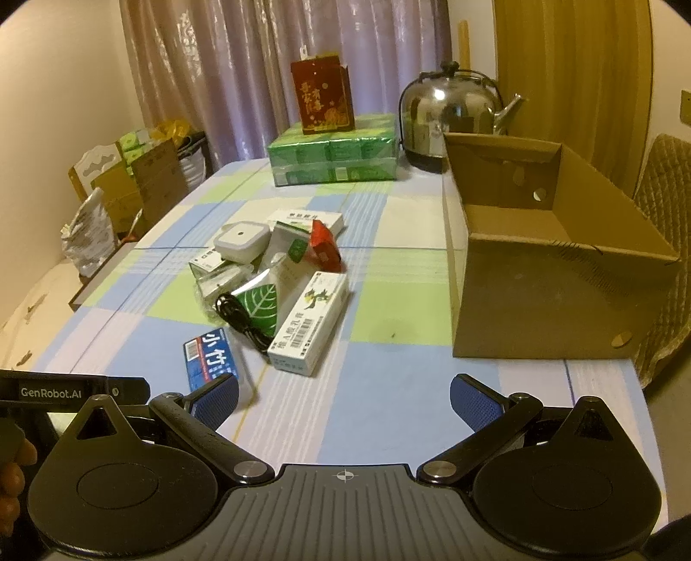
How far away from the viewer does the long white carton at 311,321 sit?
Around 30.9cm.

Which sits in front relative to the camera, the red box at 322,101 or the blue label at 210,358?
The blue label.

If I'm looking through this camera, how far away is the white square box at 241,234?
Around 40.5cm.

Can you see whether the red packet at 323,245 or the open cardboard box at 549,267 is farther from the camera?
The red packet.

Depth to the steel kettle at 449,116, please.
Around 55.2cm.

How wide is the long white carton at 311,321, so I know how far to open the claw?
Around 4.7cm.

